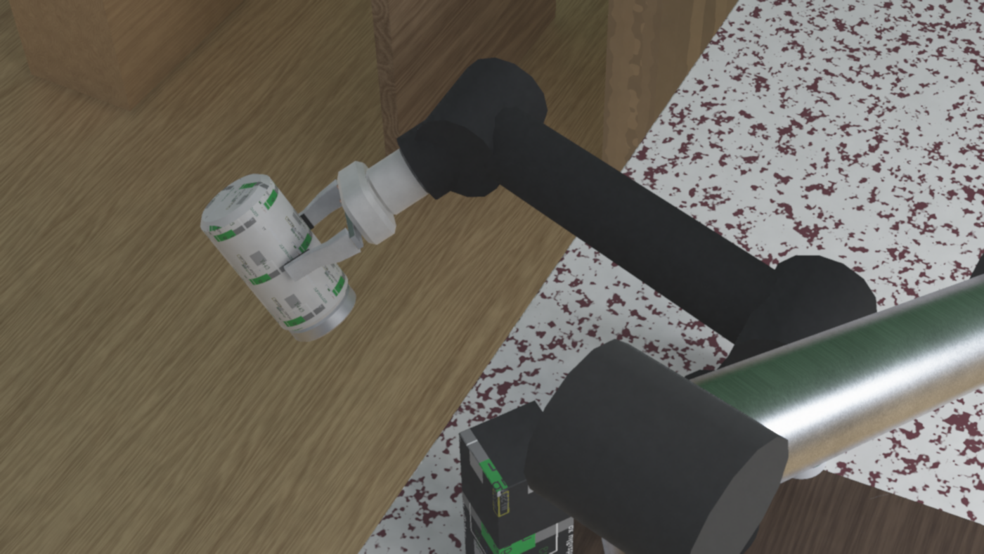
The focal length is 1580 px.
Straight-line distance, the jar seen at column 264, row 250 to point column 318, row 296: 0.07 metres.
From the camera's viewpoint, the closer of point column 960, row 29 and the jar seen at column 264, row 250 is the jar seen at column 264, row 250.
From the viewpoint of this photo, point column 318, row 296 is 1.44 metres away.
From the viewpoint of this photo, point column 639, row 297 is 1.62 metres away.
